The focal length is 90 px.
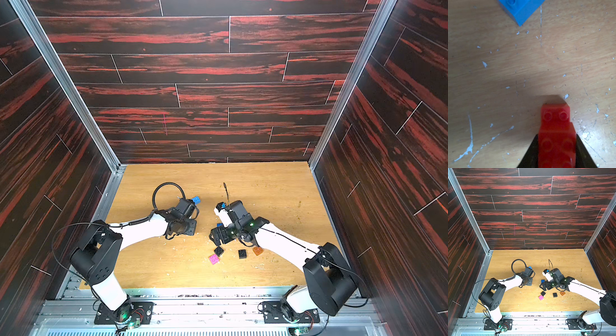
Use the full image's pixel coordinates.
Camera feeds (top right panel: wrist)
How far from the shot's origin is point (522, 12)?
0.353 feet

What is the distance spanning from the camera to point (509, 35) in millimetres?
124

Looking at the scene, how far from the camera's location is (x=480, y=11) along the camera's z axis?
0.425 ft

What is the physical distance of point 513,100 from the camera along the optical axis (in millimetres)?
124

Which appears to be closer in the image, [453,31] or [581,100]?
[581,100]

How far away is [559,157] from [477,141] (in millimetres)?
105

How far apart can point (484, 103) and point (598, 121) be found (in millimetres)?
144

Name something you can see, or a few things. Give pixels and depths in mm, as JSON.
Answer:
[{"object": "light blue brick", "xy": [519, 10], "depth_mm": 103}]

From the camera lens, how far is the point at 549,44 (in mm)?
115

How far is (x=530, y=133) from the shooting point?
0.396 feet

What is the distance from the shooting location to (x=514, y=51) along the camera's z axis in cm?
12.3

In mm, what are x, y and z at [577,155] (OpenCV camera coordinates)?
(35, 52, 66)

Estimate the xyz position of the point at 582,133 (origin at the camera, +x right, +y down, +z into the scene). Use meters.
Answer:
(0.064, 0.060, 0.108)

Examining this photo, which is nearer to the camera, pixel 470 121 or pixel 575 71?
pixel 575 71

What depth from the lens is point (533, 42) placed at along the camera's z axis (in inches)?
4.66

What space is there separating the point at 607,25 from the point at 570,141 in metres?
0.133

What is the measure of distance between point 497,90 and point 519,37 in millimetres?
66
